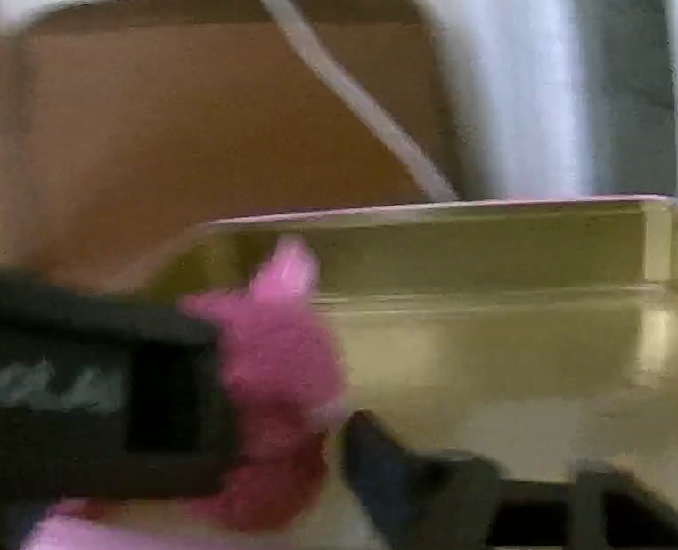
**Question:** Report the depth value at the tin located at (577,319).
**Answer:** 37.9 cm

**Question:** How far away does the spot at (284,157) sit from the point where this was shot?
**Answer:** 47.3 cm

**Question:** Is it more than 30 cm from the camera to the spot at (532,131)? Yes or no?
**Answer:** yes

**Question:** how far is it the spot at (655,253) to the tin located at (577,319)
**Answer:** 6.3 cm

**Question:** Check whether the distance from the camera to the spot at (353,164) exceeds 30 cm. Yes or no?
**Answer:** yes

